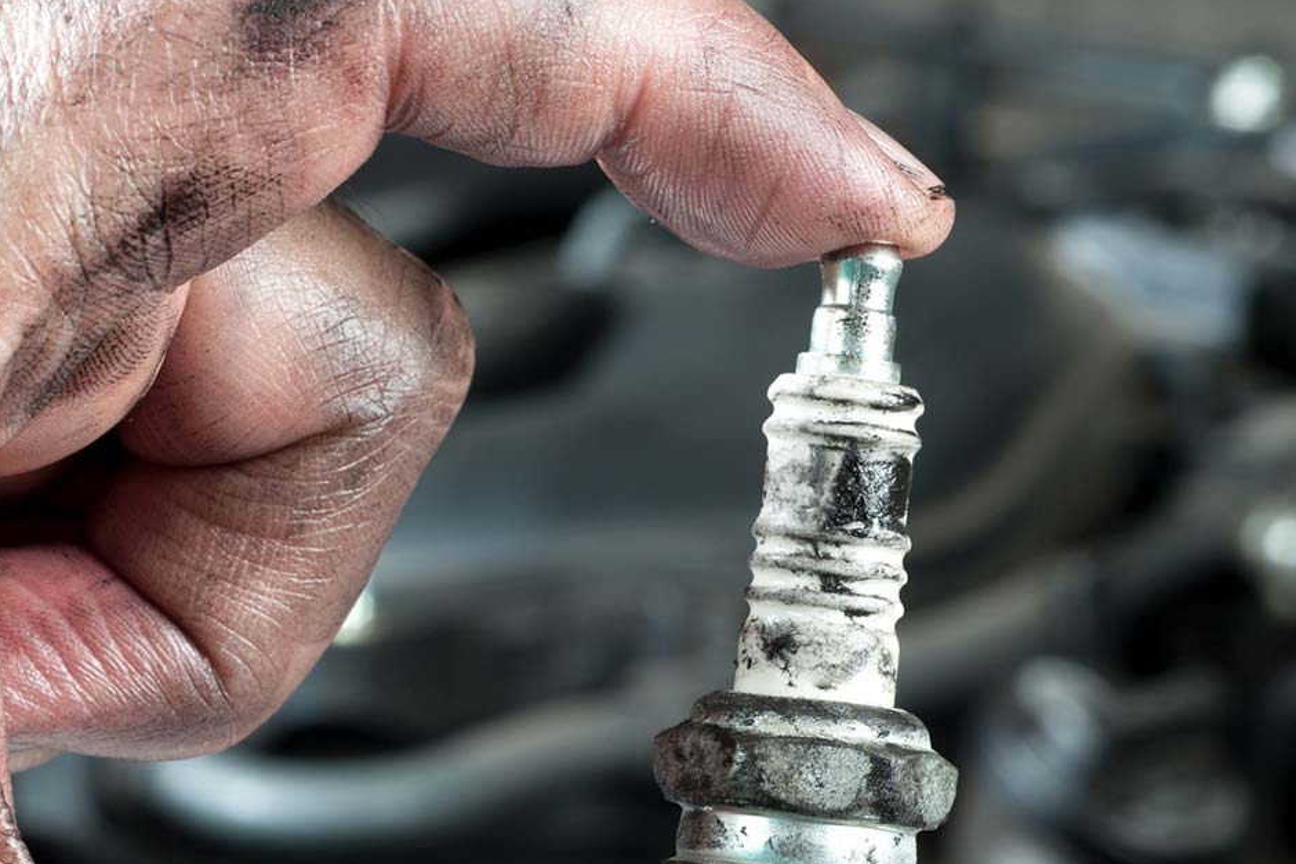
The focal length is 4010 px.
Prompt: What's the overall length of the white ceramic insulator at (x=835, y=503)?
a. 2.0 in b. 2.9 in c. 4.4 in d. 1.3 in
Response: d

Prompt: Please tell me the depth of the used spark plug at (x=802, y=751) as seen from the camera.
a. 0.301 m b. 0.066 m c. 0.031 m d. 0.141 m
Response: a

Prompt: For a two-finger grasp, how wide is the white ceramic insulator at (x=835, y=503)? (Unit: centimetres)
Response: 1.1 cm

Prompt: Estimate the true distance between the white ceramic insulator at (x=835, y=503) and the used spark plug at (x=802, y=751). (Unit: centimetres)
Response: 1.9 cm

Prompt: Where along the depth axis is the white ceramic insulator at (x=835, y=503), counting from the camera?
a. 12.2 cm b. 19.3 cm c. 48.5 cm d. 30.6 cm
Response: d

